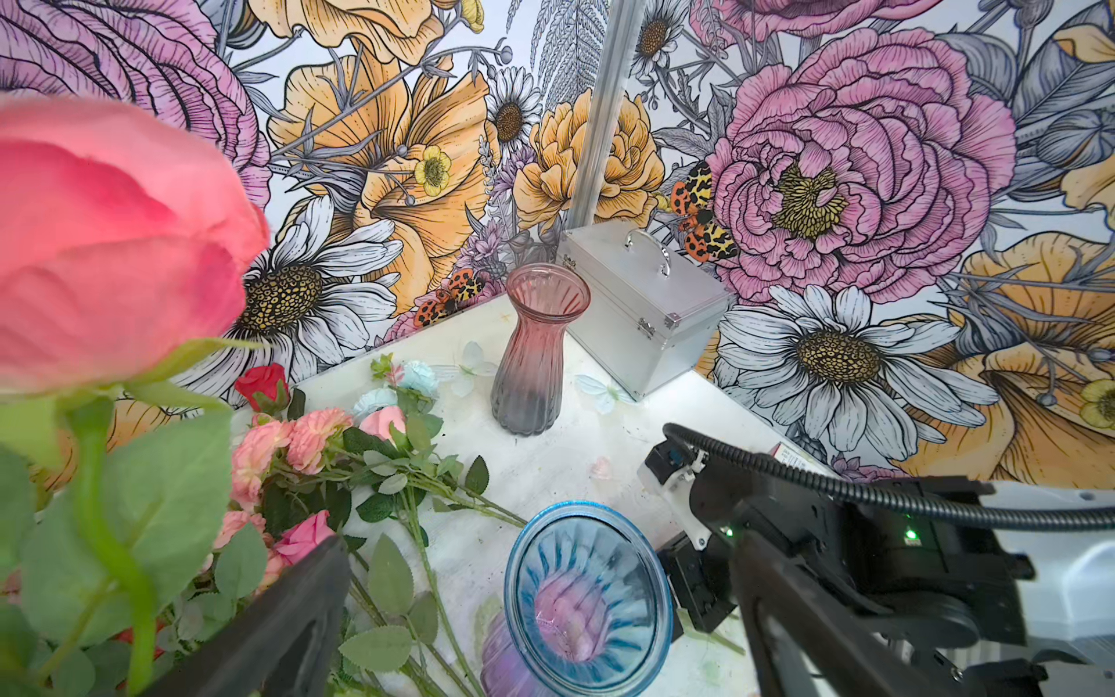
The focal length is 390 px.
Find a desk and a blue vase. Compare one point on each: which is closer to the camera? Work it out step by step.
Desk: pixel (574, 458), depth: about 55.1 cm
Blue vase: pixel (608, 561), depth: about 27.0 cm
Comparison: 27.0 < 55.1
Answer: blue vase
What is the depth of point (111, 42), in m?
0.30
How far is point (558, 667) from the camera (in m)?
0.21
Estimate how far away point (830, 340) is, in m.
0.61
